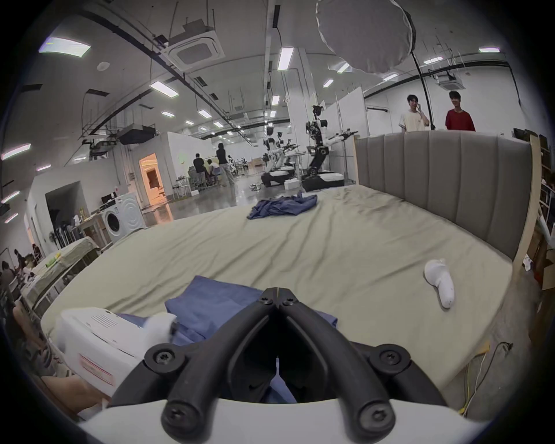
Comparing the spot at (281, 183) and the spot at (214, 187), the more distant object is the spot at (214, 187).
Relative to the camera, the spot at (288, 171) sits at a depth of 4.4 m.
The spot at (212, 87) has a depth from the camera of 5.1 m.
The distance between the lens and the spot at (162, 157) is 5.6 m.
From the viewpoint of this photo, the spot at (155, 108) is 4.7 m away.
The camera is separated from the spot at (278, 163) by 4.3 m.
Straight-line distance, the spot at (162, 157) to the spot at (212, 87): 3.7 m.
The spot at (155, 108) and the spot at (288, 171) sit about 6.6 m from each other.
